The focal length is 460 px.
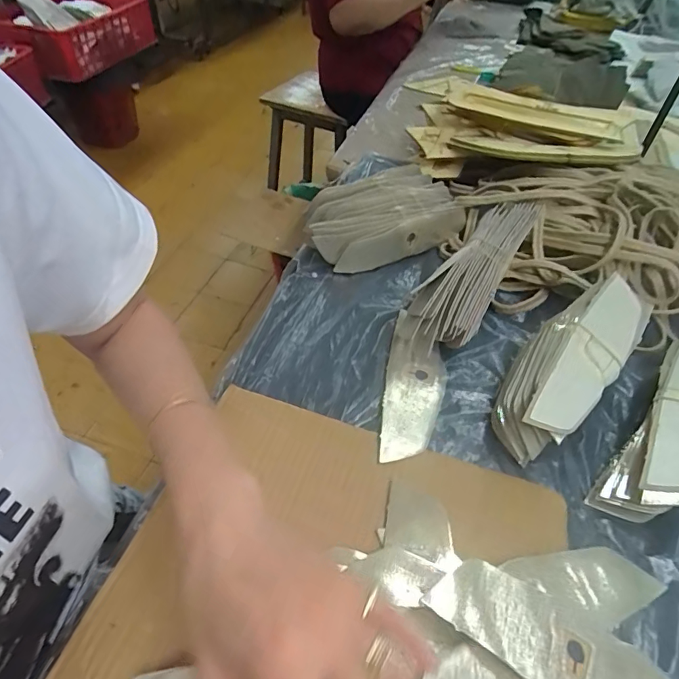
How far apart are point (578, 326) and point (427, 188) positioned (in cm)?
26.0

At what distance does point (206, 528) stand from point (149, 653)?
0.114 meters

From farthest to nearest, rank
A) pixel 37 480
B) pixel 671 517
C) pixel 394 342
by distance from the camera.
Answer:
pixel 394 342
pixel 671 517
pixel 37 480

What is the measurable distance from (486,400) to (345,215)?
0.246m

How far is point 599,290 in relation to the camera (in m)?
0.416

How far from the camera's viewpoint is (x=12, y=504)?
0.210m

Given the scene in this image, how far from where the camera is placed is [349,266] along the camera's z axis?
52.1 centimetres

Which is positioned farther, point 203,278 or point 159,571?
point 203,278

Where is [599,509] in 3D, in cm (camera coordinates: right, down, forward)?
(19.7, 12.9, 34.9)

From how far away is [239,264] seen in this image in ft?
5.319

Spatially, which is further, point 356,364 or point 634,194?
point 634,194

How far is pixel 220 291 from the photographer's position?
162.6 cm

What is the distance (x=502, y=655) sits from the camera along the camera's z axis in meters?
0.249

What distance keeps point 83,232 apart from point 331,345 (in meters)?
0.234

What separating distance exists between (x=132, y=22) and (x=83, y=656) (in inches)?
90.37

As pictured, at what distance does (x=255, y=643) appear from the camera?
0.192 meters

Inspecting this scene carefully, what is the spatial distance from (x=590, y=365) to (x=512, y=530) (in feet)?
0.494

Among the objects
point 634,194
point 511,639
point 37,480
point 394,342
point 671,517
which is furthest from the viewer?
point 634,194

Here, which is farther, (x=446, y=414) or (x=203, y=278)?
(x=203, y=278)

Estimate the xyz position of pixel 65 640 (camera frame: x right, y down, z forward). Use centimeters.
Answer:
(-16.6, 18.2, 27.9)

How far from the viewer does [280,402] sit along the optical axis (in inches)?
15.58

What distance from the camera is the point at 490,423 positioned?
1.305ft

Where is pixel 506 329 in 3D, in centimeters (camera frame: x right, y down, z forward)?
(17.2, -1.0, 47.4)
